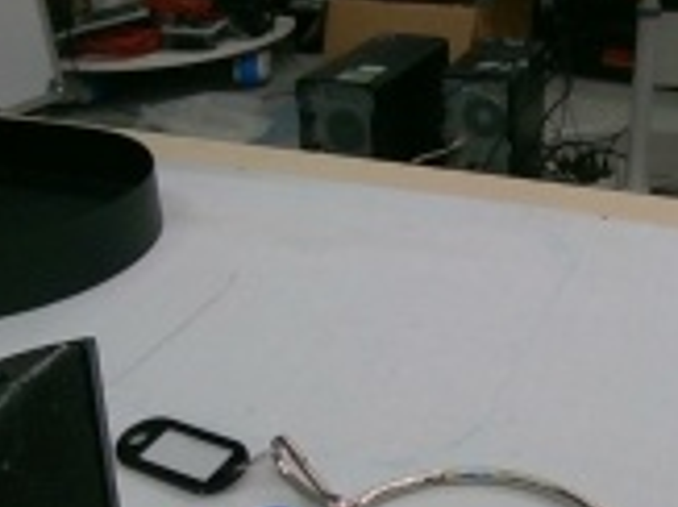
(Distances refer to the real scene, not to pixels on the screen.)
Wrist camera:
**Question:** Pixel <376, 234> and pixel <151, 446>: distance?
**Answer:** 0.5 feet.

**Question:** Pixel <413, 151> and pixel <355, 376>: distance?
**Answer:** 5.3 feet.

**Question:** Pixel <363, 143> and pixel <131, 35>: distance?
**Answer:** 4.3 feet.

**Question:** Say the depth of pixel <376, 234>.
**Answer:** 1.4 feet.

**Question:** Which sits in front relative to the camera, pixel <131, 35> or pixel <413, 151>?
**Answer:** Pixel <413, 151>.

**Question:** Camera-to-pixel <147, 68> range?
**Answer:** 9.3 feet.

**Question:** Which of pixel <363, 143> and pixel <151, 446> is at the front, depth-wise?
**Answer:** Pixel <151, 446>.

